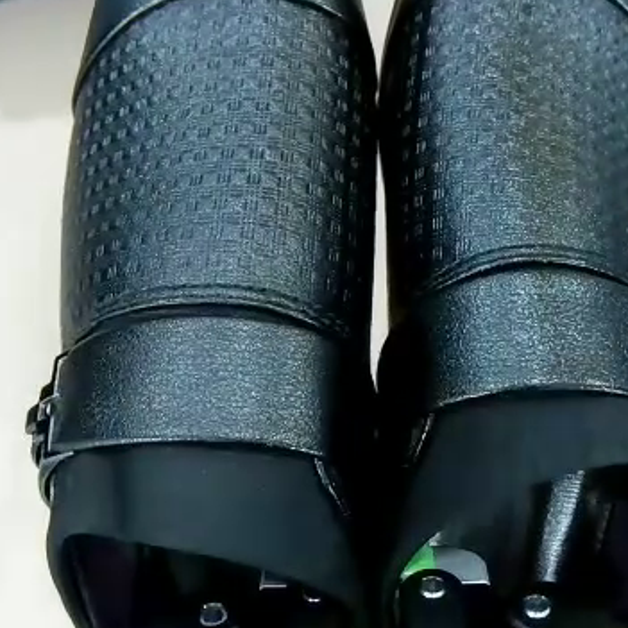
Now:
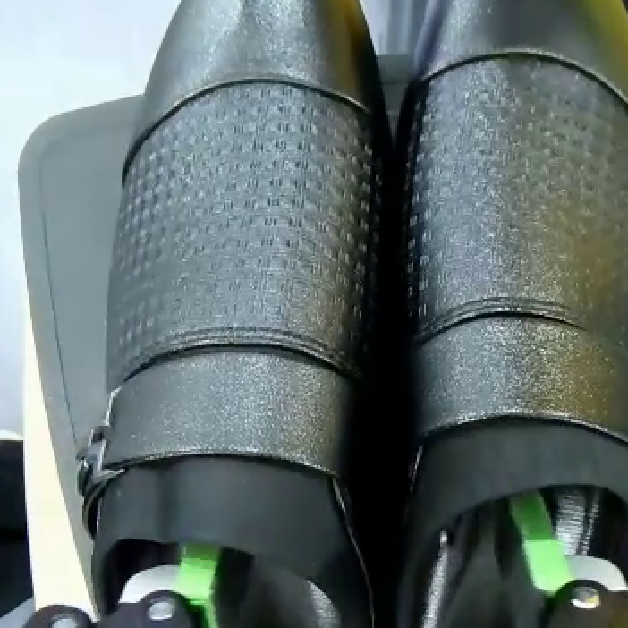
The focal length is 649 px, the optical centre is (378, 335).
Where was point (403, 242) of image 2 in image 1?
moved
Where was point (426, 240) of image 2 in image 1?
moved
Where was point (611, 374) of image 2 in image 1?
moved
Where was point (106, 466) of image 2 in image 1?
on the gripper
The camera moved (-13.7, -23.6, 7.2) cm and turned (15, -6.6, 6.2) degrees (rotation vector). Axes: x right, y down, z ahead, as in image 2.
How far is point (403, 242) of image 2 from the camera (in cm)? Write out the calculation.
Match in image 1: it moved, so can't triangulate
Depth by eye ≈ 12.7 cm
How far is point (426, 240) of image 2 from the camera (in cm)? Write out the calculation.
Match in image 1: it moved, so can't triangulate
Depth by eye ≈ 12.1 cm
